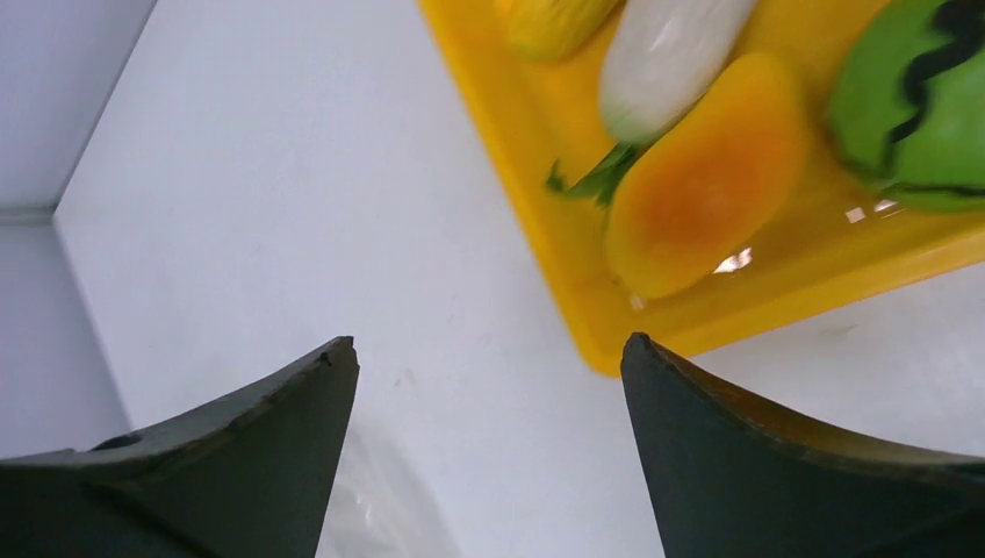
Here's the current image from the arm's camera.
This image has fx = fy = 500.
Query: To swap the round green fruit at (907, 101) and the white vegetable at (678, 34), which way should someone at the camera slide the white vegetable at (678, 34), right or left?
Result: Right.
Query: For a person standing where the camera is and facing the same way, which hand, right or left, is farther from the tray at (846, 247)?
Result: Left.
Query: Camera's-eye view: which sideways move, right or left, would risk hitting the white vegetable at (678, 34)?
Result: Right.
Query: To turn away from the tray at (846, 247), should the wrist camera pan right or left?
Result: Left.
